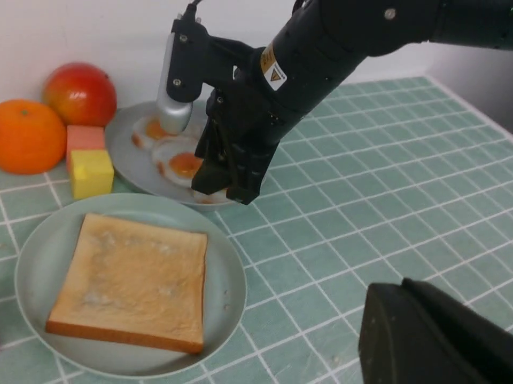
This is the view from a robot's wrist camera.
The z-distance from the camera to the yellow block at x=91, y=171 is 44.9 cm.
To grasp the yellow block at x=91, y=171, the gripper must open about 3.9 cm.
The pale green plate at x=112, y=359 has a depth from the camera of 34.9 cm.
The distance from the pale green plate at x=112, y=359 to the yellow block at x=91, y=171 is 17.8 cm.
